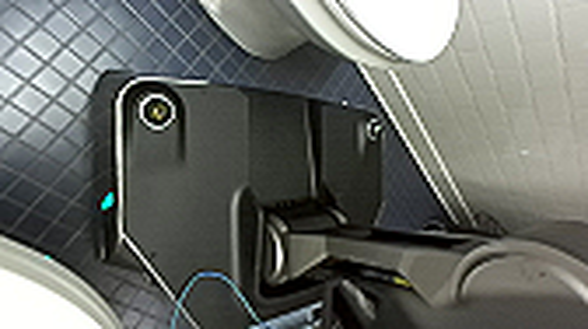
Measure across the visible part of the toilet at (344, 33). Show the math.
Real size ≈ 53.3 cm
Endpoints: (229, 33), (449, 33)
Size in the image = 449 − 229 = 220 px
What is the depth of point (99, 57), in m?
0.676
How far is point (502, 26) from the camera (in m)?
0.768
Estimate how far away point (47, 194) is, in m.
0.654
